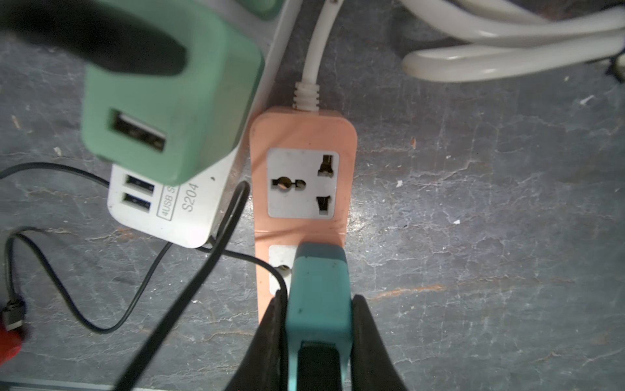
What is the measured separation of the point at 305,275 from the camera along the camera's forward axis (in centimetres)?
9.4

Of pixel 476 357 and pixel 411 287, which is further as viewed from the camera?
pixel 476 357

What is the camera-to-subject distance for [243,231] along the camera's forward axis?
0.15m

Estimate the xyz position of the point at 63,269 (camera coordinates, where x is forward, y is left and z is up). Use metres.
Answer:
(0.154, 0.178, -0.053)

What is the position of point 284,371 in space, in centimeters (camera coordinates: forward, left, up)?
(7.6, 1.1, -5.9)

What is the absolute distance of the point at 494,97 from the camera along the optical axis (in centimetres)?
12.3

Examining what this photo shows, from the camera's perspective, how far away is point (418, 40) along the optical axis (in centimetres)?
11.1

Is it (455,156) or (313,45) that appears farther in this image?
(455,156)

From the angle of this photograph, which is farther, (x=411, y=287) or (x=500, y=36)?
(x=411, y=287)

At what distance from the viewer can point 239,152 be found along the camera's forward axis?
0.338 feet

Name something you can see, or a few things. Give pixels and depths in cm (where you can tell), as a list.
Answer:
- white power strip [176,210]: 10.7 cm
- teal charger adapter [317,270]: 9.7 cm
- thin black cable [79,314]
- orange power strip [304,135]: 9.7 cm

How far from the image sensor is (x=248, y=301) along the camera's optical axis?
0.17m

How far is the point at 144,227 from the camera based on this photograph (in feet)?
0.36

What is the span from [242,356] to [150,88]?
0.22m

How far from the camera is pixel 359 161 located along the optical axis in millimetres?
133

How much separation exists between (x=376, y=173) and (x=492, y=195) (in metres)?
0.08

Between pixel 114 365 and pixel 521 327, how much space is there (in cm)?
36.5

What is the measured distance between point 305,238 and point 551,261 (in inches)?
7.79
